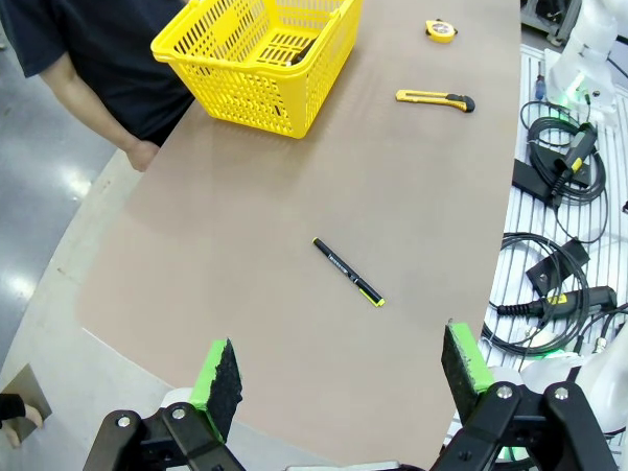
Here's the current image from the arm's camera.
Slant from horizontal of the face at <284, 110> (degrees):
82°
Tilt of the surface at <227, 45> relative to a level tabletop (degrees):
83°
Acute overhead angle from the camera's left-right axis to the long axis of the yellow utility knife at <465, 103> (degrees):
12°
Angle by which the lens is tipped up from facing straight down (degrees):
24°
